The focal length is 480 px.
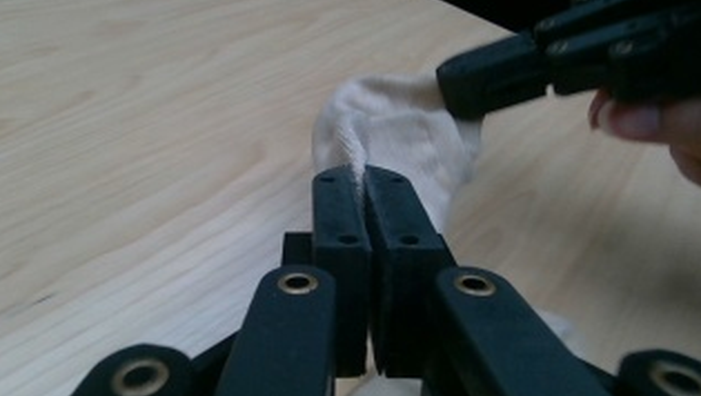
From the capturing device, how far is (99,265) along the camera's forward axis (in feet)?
0.64

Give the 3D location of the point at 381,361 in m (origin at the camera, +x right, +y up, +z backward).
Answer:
(0.005, -0.028, -0.084)

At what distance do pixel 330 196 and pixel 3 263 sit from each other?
0.17 m

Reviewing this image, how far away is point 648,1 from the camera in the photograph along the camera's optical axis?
189 mm

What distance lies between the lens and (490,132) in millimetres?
343

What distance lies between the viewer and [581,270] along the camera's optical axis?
264mm

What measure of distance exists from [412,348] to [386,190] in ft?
0.10

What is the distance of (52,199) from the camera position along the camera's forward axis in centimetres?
21.4

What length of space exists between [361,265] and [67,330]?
0.15m

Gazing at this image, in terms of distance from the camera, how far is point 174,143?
0.26 metres

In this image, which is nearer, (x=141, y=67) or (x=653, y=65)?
(x=653, y=65)

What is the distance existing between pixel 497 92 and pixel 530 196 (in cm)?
12.0

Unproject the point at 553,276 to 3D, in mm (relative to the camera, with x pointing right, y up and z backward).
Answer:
(102, -40, -254)

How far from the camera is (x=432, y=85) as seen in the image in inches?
8.15

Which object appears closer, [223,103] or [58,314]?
[58,314]

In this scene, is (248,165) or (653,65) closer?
(653,65)

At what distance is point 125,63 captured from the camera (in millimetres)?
306

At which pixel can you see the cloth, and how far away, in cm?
[395, 136], 18.3 cm
